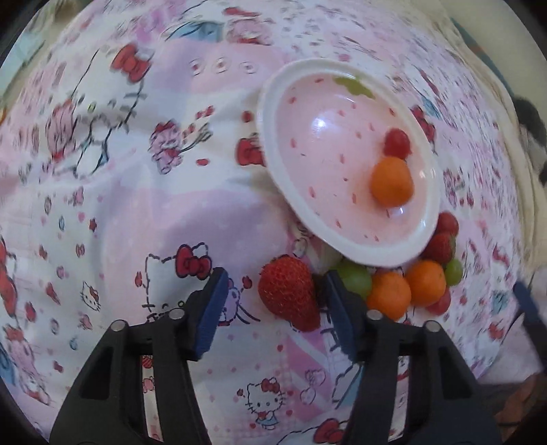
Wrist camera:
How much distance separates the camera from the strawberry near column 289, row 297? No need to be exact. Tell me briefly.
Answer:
I'd estimate 108 mm.
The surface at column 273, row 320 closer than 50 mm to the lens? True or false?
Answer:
False
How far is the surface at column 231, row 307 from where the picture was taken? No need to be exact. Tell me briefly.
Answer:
Maybe 119 mm.
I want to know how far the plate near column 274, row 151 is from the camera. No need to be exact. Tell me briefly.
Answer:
About 130 mm.
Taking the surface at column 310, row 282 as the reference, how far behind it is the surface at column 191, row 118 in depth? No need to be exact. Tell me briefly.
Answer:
The surface at column 191, row 118 sits 21 mm further back.
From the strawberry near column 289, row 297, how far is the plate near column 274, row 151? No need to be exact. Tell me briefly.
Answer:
The distance is about 89 mm.
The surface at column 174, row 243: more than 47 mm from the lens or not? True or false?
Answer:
True
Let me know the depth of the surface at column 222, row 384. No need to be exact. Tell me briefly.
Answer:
That's 101 mm.
